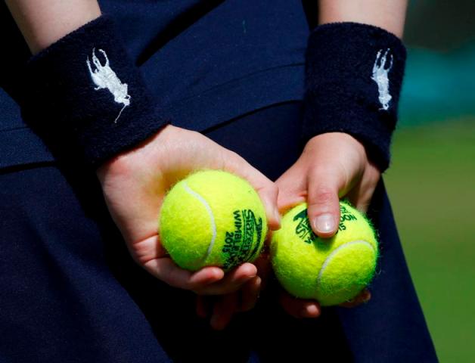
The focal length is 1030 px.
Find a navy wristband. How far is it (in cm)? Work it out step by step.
Pixel: (88, 96)
Opposite edges: (54, 43), (123, 150)
Apparent span = sqrt((123 - 54)^2 + (150 - 43)^2) = 127 px
Actual span: about 7.6 cm
Distance = focal length * actual span / apparent span = 1030 * 7.6 / 127 = 61.6 cm
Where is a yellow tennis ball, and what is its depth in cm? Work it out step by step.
Pixel: (212, 221)
Opposite edges: (159, 223), (266, 219)
Apparent span = sqrt((266 - 159)^2 + (223 - 219)^2) = 107 px
Actual span: about 6.6 cm
Distance = focal length * actual span / apparent span = 1030 * 6.6 / 107 = 63.5 cm
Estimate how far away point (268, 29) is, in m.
0.701
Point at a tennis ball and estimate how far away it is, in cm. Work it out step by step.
Pixel: (324, 256)
Opposite edges: (271, 256), (377, 256)
Apparent span = 377 - 271 = 106 px
Actual span: about 7.0 cm
Distance = focal length * actual span / apparent span = 1030 * 7.0 / 106 = 68.0 cm
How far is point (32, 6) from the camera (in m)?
0.595
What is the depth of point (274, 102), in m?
0.685
